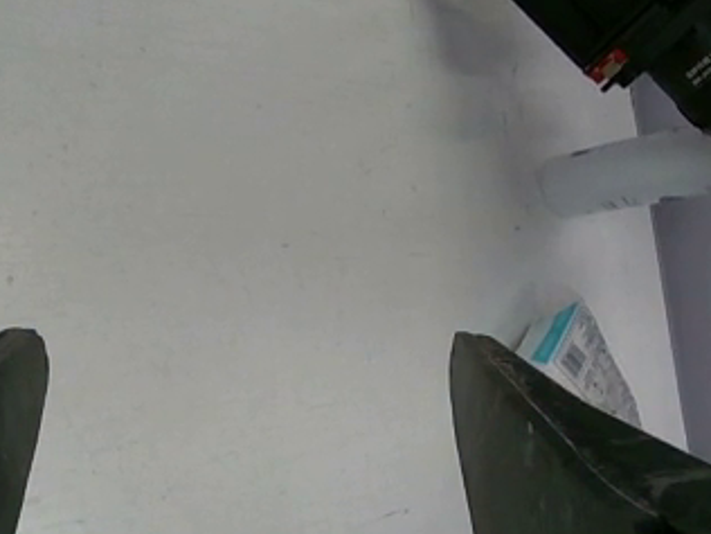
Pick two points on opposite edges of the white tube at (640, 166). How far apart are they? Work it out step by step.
True span ≈ 4.0 cm
Edges: (635, 139), (647, 203)
Span in the image = √((647 − 635)² + (203 − 139)²) = 65 px
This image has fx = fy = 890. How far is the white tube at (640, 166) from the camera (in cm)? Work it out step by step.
Distance from the camera = focal length × true span / span in the image = 890 × 4.0 / 65 = 54.8 cm
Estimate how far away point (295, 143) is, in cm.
44.2
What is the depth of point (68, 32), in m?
0.362
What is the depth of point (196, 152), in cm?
39.9
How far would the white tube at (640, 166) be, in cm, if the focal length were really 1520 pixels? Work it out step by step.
Distance from the camera = focal length × true span / span in the image = 1520 × 4.0 / 65 = 93.5 cm
